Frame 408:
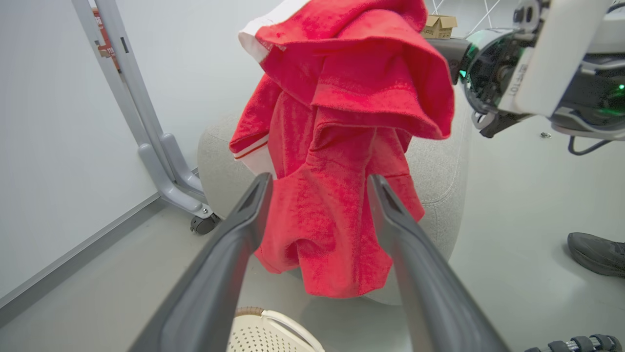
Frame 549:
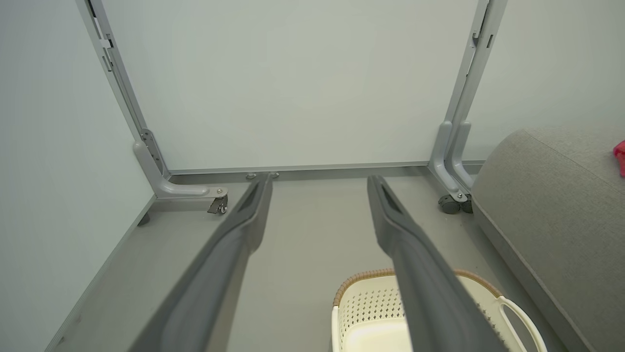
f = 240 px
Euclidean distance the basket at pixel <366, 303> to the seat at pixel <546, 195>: 41 cm
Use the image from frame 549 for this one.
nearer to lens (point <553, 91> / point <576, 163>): point <576, 163>
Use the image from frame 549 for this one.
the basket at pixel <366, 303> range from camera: 47 cm
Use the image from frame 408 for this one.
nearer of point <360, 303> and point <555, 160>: point <360, 303>
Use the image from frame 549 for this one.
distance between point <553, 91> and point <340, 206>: 81 cm
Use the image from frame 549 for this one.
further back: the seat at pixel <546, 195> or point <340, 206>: point <340, 206>
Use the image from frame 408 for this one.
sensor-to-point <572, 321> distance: 52 cm
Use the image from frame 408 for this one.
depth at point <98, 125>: 56 cm
